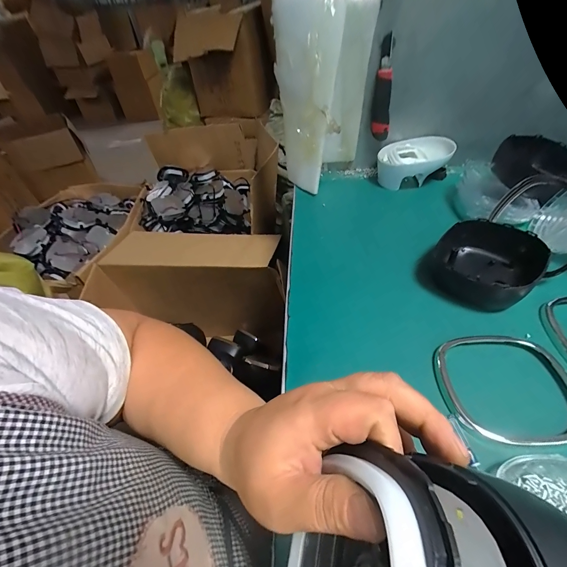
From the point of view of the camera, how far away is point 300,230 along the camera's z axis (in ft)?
2.231

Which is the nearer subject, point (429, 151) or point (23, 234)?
point (429, 151)

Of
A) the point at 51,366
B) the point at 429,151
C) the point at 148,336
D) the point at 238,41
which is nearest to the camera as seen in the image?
the point at 51,366

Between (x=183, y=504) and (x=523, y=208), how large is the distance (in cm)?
71.0

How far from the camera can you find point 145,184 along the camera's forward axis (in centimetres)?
153.6

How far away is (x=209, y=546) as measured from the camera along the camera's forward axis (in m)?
0.241

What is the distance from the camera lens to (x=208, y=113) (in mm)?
2254

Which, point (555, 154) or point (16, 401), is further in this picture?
point (555, 154)

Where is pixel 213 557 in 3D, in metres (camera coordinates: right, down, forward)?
(-0.056, 0.219, 0.241)

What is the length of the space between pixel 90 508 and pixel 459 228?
582 millimetres

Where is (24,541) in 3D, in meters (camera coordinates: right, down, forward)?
(-0.125, 0.125, 0.145)

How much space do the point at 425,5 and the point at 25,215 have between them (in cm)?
162.6

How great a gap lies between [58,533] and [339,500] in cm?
14.8

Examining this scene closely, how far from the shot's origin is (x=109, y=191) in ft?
4.986

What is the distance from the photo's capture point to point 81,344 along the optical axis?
23.7 centimetres

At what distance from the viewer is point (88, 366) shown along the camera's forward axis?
232mm

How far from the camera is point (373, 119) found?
0.688 m

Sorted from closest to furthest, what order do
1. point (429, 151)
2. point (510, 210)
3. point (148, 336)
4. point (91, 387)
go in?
point (91, 387), point (148, 336), point (510, 210), point (429, 151)

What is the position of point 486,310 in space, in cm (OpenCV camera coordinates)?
(31.2, 4.1, 46.2)

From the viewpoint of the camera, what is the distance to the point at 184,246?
101.6 centimetres

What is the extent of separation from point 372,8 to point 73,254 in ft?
4.274

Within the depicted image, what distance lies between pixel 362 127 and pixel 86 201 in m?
1.445

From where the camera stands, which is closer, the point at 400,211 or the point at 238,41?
the point at 400,211
